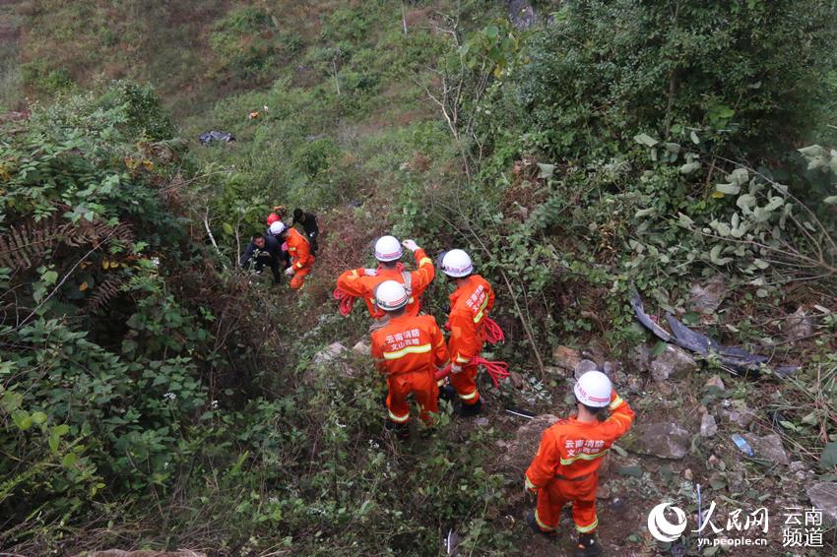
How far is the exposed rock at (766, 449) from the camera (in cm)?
416.4
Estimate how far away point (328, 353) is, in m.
4.617
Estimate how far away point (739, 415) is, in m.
4.449
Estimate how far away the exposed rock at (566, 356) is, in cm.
531.2
